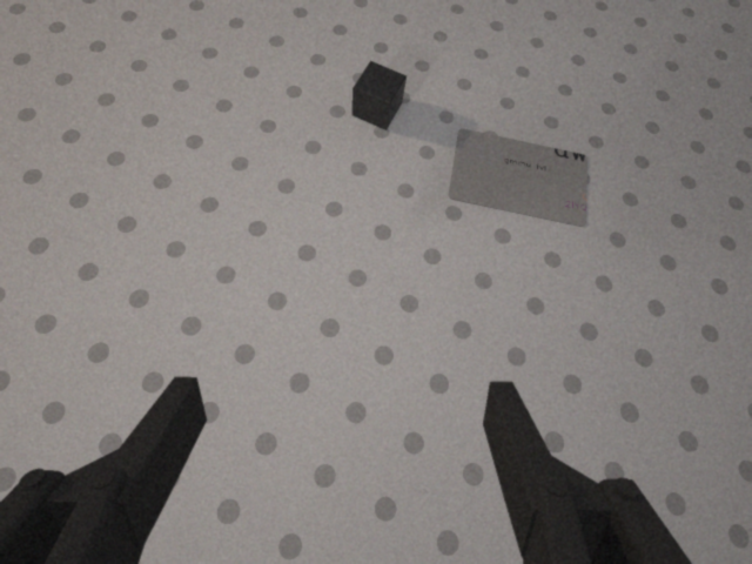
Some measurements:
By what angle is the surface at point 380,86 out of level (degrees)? 0
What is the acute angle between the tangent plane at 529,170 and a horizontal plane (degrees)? 0
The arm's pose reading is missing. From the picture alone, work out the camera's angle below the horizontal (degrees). 70
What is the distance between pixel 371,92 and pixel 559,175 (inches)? 5
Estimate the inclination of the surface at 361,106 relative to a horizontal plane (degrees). 90
